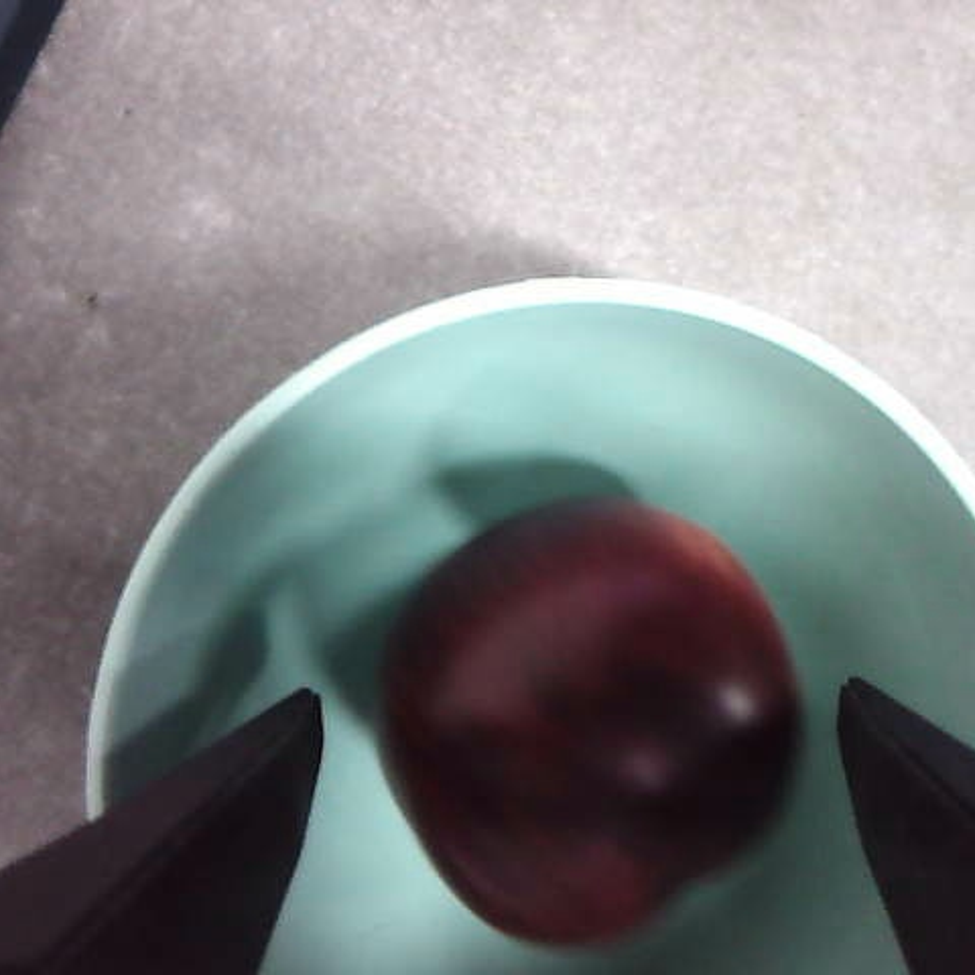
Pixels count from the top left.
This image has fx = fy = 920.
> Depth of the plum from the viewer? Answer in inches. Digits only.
4.4
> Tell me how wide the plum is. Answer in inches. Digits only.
2.2
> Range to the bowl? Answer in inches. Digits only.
5.5
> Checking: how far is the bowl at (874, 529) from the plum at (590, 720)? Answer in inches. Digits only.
2.2
